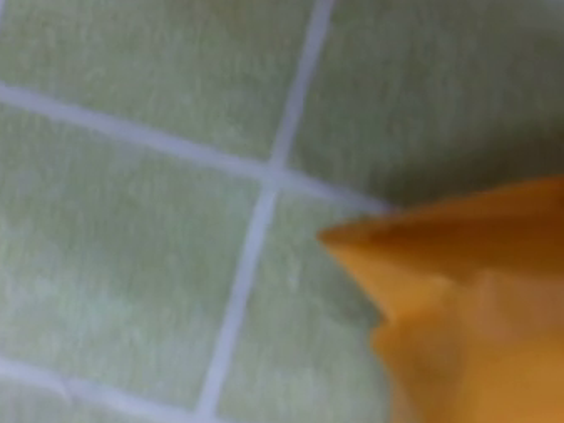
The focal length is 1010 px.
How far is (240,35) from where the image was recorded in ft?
0.538

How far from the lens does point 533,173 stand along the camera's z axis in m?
0.169

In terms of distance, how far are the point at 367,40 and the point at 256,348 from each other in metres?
0.053

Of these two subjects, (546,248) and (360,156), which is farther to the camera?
(360,156)

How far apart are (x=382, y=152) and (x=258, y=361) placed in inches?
1.55

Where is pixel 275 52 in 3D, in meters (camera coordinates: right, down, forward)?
(-0.001, -0.025, 0.165)

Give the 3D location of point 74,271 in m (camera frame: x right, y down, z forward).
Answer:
(-0.033, 0.009, 0.159)

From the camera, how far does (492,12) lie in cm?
17.0

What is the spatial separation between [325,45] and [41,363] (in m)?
0.068

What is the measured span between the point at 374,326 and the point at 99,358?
0.146 feet

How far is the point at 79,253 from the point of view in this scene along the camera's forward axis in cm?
15.9

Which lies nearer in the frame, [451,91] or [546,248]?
[546,248]

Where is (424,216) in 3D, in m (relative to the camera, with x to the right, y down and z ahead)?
(0.020, 0.001, 0.144)

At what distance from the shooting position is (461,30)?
0.169 m

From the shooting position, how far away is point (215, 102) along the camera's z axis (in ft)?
0.535

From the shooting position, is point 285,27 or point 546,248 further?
point 285,27

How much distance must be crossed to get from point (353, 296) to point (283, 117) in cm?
3.1

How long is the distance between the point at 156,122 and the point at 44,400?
0.156 feet

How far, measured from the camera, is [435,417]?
0.140 metres

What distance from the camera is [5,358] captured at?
0.514ft

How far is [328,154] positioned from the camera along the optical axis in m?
0.165
